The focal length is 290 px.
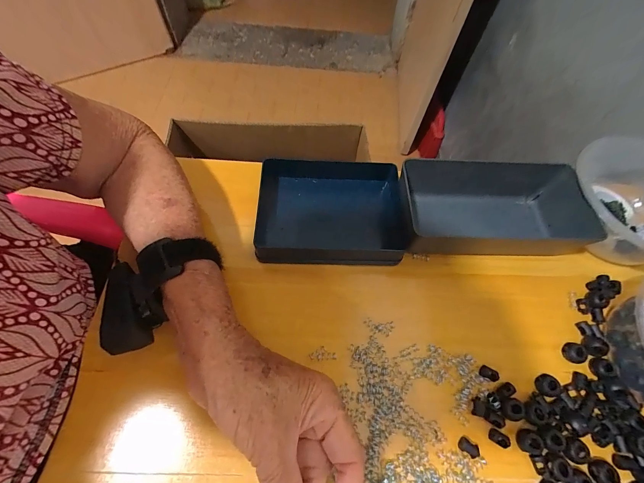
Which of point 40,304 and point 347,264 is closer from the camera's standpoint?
point 40,304

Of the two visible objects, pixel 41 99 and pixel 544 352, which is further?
pixel 544 352

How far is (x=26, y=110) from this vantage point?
0.182 meters

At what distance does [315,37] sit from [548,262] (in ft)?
4.628

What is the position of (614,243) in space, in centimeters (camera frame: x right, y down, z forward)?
(30.9, 0.2, 30.9)

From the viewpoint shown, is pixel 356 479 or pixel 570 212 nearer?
pixel 356 479

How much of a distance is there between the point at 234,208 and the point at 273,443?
0.742 ft

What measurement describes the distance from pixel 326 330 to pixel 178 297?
12.9cm

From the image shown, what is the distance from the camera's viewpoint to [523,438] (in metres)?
0.232

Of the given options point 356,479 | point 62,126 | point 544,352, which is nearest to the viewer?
point 356,479

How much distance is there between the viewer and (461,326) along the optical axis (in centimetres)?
27.7

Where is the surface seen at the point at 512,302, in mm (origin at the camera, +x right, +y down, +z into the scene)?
(189, 61, 290)

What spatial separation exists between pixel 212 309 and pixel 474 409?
227 millimetres

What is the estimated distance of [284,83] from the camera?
1.190 meters

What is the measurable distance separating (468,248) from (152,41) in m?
1.265

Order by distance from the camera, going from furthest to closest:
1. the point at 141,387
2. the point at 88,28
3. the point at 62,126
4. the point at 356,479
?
1. the point at 88,28
2. the point at 141,387
3. the point at 62,126
4. the point at 356,479

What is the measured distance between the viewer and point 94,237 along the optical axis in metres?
0.318

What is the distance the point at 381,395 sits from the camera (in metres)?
0.242

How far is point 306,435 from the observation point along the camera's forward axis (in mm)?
189

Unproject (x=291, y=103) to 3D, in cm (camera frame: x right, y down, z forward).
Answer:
(-13.3, -59.7, 125.9)

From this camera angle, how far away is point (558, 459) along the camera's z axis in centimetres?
22.5

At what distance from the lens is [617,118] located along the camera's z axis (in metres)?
0.497

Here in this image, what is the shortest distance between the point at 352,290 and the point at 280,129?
49.8 centimetres
